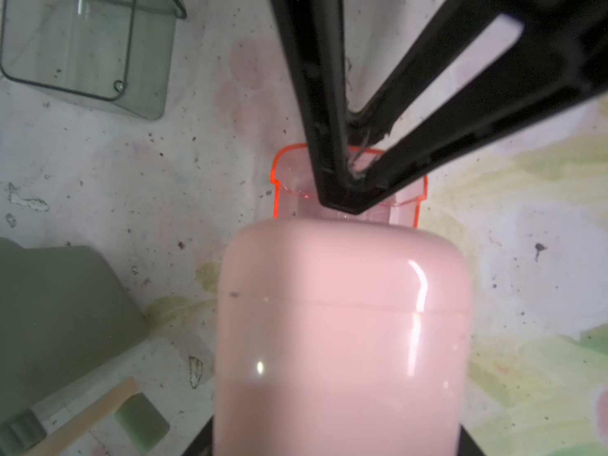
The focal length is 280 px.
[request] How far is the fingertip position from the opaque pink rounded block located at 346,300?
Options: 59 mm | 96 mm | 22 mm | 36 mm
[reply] 59 mm
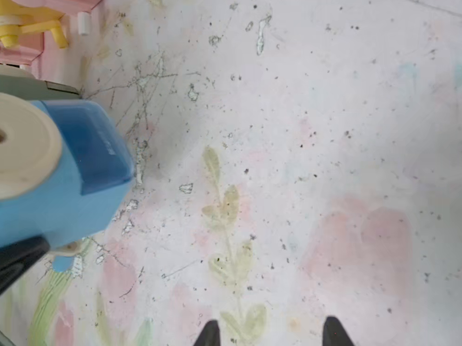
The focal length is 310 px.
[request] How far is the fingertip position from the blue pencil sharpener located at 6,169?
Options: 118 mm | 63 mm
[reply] 118 mm
